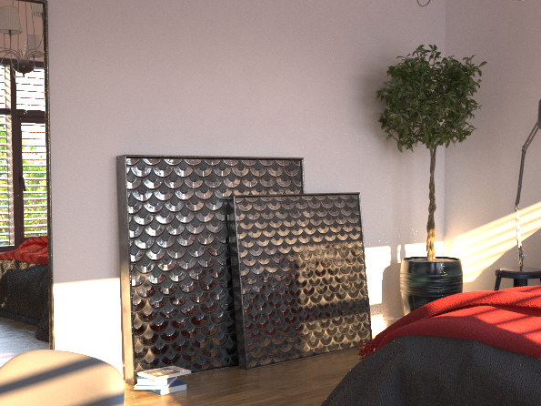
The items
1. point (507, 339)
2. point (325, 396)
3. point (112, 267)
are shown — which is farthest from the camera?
point (112, 267)

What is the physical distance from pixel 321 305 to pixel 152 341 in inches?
45.0

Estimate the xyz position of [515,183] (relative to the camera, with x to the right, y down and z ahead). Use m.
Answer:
(1.75, -0.14, 5.62)

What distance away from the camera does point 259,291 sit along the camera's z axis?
481 cm

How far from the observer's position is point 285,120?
5183 millimetres

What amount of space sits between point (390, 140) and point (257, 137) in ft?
3.89

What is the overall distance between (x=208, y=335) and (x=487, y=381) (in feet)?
6.83

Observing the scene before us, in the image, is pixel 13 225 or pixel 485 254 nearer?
pixel 13 225

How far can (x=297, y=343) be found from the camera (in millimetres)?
4938

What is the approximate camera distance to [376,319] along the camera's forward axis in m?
5.74

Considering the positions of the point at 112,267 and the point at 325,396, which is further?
the point at 112,267

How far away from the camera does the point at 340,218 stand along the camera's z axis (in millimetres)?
5252

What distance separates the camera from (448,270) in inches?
211

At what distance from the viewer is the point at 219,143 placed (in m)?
4.89

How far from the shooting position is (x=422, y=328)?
343 cm

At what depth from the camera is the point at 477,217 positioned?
5.90 meters

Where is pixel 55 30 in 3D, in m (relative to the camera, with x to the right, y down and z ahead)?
(-1.09, -0.88, 4.27)

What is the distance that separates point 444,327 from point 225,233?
181 centimetres

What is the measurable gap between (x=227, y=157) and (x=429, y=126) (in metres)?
1.37

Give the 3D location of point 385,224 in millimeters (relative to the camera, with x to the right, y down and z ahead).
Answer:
(827, 154, 5763)

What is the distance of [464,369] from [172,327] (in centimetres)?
195

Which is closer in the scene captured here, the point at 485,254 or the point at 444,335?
the point at 444,335

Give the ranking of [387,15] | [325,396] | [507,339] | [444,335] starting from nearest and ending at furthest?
[507,339], [444,335], [325,396], [387,15]
